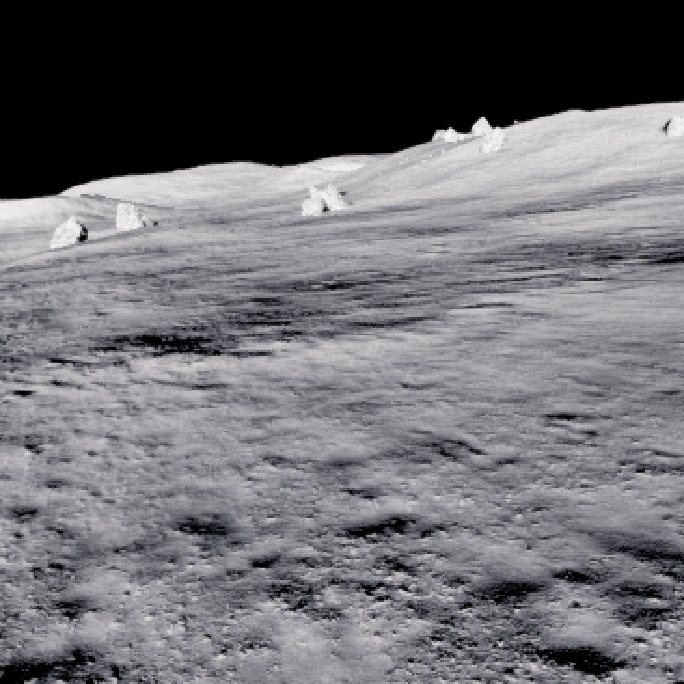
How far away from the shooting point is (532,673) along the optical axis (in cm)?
526

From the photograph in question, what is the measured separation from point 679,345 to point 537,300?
6.50m

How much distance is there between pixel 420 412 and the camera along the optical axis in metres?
11.7

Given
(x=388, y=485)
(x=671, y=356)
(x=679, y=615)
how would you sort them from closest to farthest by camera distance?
(x=679, y=615) → (x=388, y=485) → (x=671, y=356)

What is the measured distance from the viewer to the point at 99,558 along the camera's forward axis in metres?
8.16

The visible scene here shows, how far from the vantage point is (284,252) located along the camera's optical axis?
44.9 meters

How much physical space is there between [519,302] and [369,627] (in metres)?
15.4

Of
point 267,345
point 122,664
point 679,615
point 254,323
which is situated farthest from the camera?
point 254,323

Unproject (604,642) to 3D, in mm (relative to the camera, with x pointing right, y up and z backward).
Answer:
(2538, -2897, -5495)

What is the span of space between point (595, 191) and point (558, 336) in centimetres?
4497

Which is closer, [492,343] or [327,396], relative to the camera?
[327,396]

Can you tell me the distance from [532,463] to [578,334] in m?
7.40

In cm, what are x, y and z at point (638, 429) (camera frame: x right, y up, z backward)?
(496, -148, -972)

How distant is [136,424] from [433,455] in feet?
22.8

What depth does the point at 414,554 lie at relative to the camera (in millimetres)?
7265

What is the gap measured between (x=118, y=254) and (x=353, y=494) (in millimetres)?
54811

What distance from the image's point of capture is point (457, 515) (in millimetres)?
7980

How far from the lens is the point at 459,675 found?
211 inches

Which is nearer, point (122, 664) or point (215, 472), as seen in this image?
point (122, 664)

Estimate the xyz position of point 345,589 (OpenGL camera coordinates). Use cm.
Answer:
(5, -290, -679)

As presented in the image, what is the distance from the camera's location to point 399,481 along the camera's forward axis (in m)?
9.11

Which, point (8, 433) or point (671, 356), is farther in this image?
point (8, 433)

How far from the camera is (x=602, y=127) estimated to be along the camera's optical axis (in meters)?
80.1
